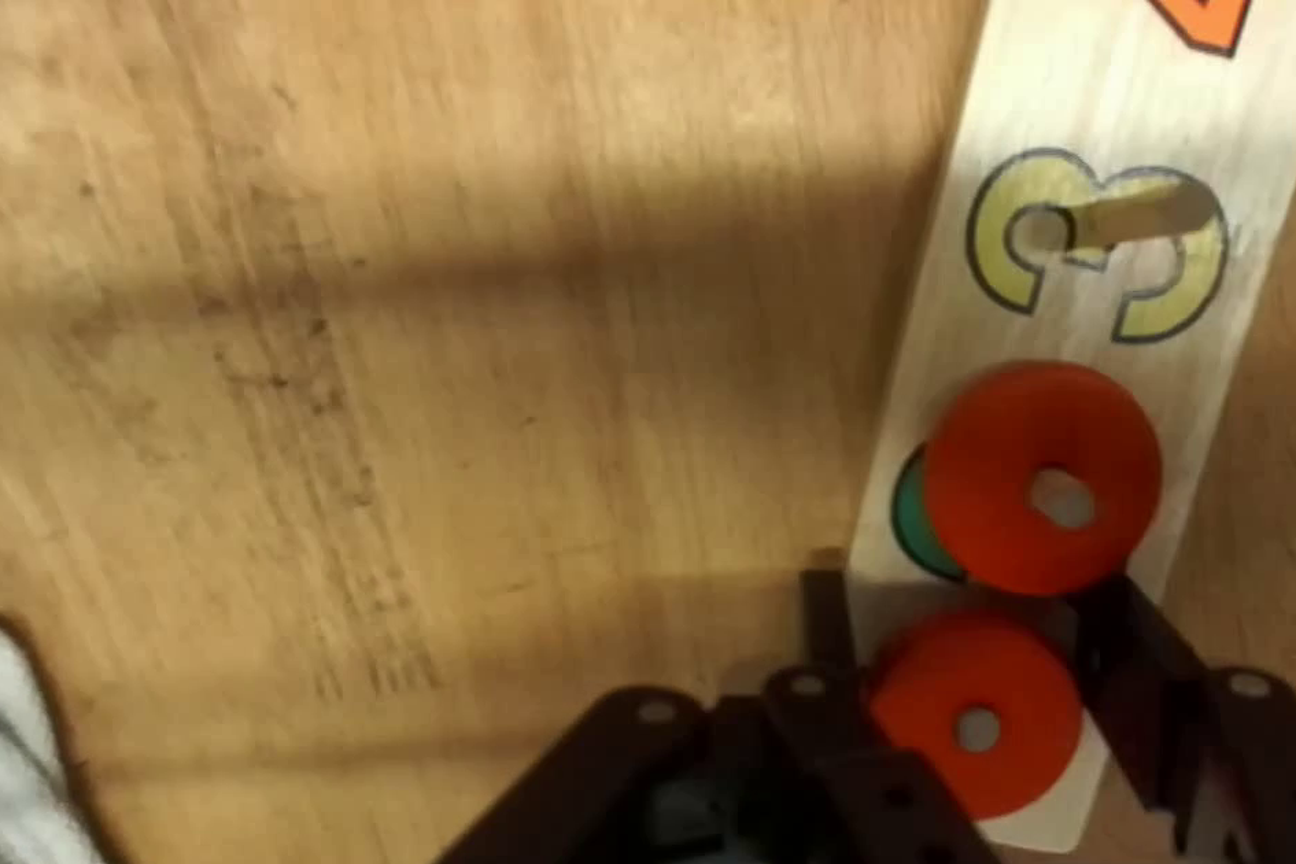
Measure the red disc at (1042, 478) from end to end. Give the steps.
True span ≈ 3.6 cm
Edges: (925, 478), (1160, 478)
Span in pixels = 1160 - 925 = 235 px
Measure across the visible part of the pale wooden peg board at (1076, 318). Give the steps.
True span ≈ 5.7 cm
Edges: (918, 274), (1233, 362)
Span in pixels = √((1233 - 918)² + (362 - 274)²) = 327 px
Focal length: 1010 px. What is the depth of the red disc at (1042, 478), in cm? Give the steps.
Depth = focal length · true span / span in pixels = 1010 · 3.6 / 235 = 15.5 cm
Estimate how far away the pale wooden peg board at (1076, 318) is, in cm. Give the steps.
Depth = focal length · true span / span in pixels = 1010 · 5.7 / 327 = 17.6 cm
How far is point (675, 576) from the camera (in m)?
0.178
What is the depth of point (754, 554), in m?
0.178
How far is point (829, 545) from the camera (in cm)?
17.9
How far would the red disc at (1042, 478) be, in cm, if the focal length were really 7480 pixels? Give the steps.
Depth = focal length · true span / span in pixels = 7480 · 3.6 / 235 = 114.6 cm
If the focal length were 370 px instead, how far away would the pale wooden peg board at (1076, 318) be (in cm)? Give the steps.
Depth = focal length · true span / span in pixels = 370 · 5.7 / 327 = 6.4 cm
